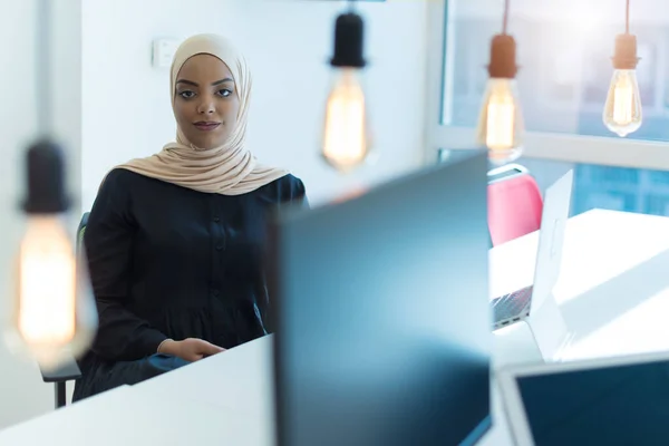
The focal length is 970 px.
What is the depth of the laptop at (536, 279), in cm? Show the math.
Opposite edges: (557, 179), (555, 359)
Physical size: about 35.4 cm
Size in the image = sqrt((557 - 555)^2 + (359 - 179)^2) = 180 px
Distance from the camera = focal length * physical size / size in the image = 970 * 35.4 / 180 = 190.8 cm
